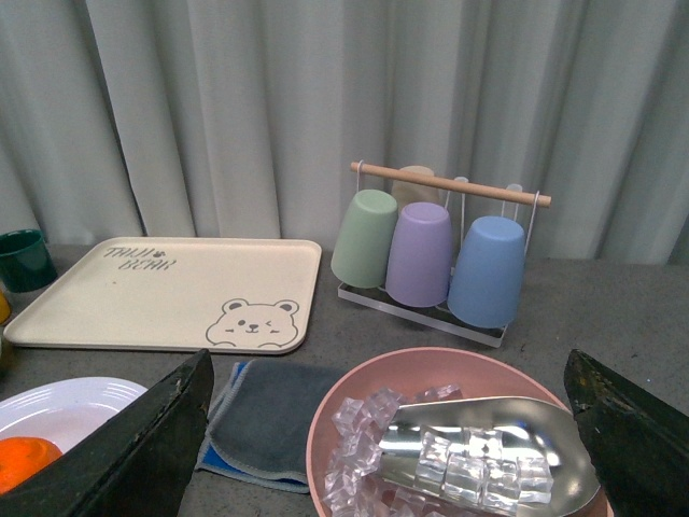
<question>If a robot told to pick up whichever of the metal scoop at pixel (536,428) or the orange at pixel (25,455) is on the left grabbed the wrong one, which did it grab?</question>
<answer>the metal scoop</answer>
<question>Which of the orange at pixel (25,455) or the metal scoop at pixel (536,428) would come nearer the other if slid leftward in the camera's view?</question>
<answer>the metal scoop</answer>
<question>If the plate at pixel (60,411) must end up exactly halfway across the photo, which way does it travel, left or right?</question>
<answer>right</answer>
